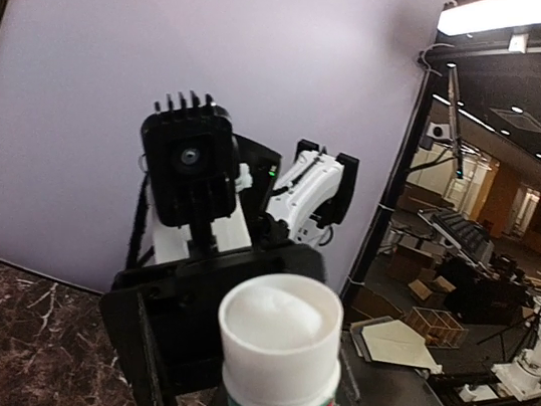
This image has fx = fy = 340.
viewer distance to point (x=488, y=310): 3033 millimetres
viewer distance to point (x=416, y=251): 3539 millimetres
viewer distance to point (x=511, y=158): 3629 millimetres
viewer distance to point (x=264, y=257): 166 millimetres
viewer distance to point (x=88, y=211): 702 millimetres
viewer distance to point (x=242, y=267): 161 millimetres
sensor-to-point (x=153, y=38) distance: 624 millimetres
point (x=88, y=211) to point (x=488, y=310) dist: 3748 millimetres
